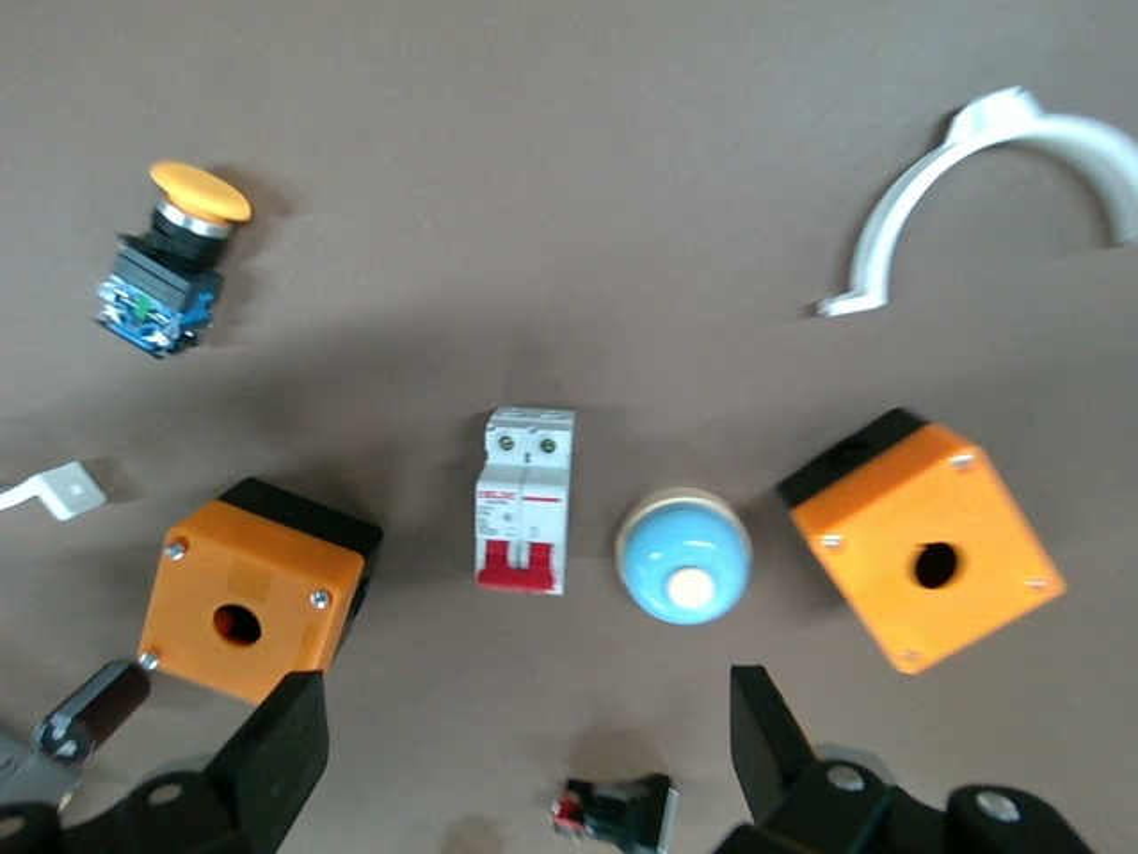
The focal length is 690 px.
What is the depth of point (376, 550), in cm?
34.4
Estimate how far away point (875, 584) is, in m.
0.28
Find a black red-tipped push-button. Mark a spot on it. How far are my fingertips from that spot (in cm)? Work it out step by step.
Where the fingertips would meet: pixel (528, 680), depth ≈ 16.4 cm
Black red-tipped push-button: pixel (617, 812), depth ≈ 36.6 cm
Forward = object depth - fingertip depth = 36.6 - 16.4 = 20.2 cm
Right of the fingertips ≈ 3.5 cm
Down from the fingertips ≈ 14.5 cm
Total distance = √(forward² + right² + down²) = √(20.2² + 3.5² + 14.5²) = 25.1 cm
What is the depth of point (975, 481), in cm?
26.4
